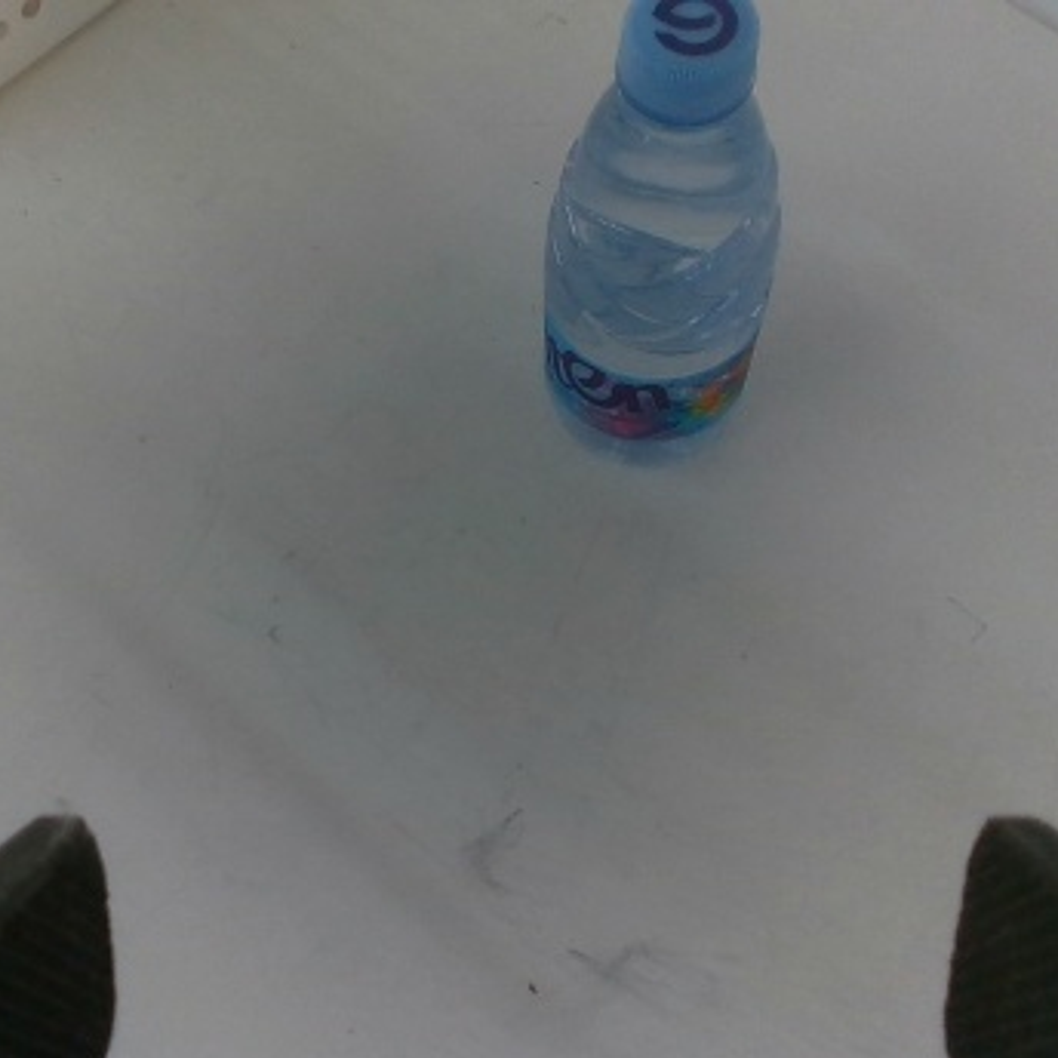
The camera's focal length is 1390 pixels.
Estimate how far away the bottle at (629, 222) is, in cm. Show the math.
True span: about 5.8 cm
Endpoints: (548, 222), (779, 222)
Span in the image = 779 - 548 = 231 px
Depth = focal length * true span / span in the image = 1390 * 5.8 / 231 = 34.9 cm
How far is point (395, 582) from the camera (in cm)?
43.0
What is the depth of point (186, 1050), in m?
0.38
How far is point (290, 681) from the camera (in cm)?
42.0
